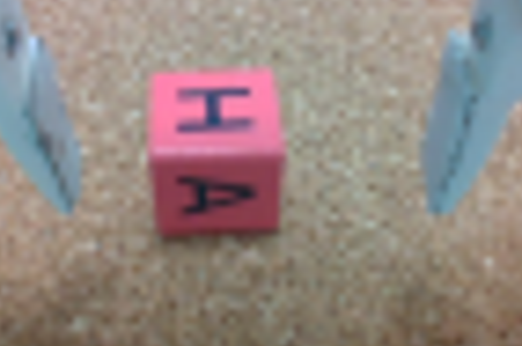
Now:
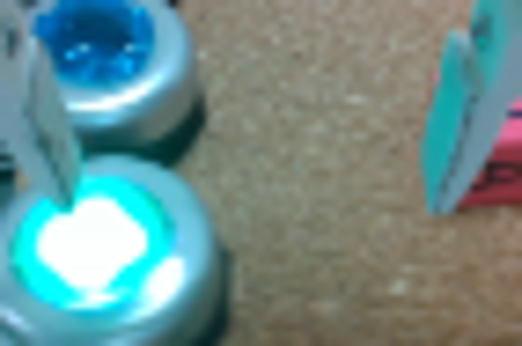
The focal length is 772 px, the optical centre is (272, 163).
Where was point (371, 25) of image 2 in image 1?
[134, 31]
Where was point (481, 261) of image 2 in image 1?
[187, 298]
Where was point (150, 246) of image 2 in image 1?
out of view
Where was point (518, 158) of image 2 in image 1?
[229, 174]
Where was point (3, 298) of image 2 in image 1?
out of view
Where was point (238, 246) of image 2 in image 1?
out of view
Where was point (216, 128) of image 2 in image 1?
out of view
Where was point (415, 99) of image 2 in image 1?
hidden
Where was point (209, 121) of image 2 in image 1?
out of view
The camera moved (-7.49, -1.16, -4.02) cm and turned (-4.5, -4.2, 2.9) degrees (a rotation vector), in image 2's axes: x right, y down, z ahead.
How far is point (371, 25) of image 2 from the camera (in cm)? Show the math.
Match in image 1: (134, 31)
Lens distortion: small
Without the rotation = (134, 31) rotated by (4.5, 4.2, -2.9) degrees = (182, -25)
Parallax in x = 182 − 371 = -189 px
Pixels from centre = 182 − 272 = -90 px
Depth = (focal length × move right − pixels from centre × move ahead) ÷ parallax = (772 × (-7.49) − (-90) × (-4.02)) ÷ (-189) = (-5782.28 − 361.8) ÷ (-189) = -6144.08 ÷ (-189) = 32.5 cm
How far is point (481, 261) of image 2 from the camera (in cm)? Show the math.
Match in image 1: (187, 298)
Lens distortion: small
Without the rotation = (187, 298) rotated by (4.5, 4.2, -2.9) degrees = (250, 238)
Parallax in x = 250 − 481 = -231 px
Pixels from centre = 250 − 272 = -22 px
Depth = (focal length × move right − pixels from centre × move ahead) ÷ parallax = (772 × (-7.49) − (-22) × (-4.02)) ÷ (-231) = (-5782.28 − 88.44) ÷ (-231) = -5870.72 ÷ (-231) = 25.4 cm
